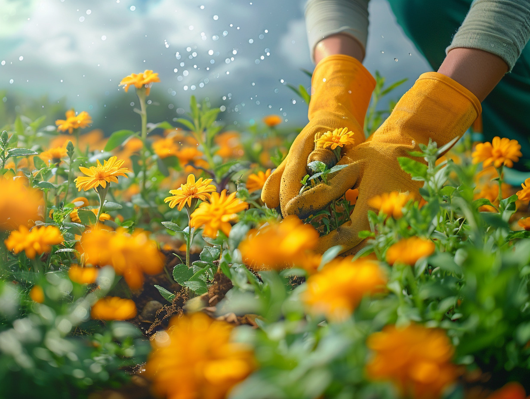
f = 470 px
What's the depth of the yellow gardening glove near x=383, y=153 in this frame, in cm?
That's 49.1 centimetres.
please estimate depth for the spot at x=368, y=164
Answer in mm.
The camera is 492 millimetres from the spot at x=368, y=164.
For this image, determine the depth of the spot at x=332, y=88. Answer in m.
Estimated at 0.633 metres.
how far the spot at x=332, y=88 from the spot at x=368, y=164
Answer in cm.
Around 18.1 centimetres, point to point.
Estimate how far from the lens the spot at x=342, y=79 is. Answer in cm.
Estimated at 64.5 centimetres.
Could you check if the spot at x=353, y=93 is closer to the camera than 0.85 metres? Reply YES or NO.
YES.
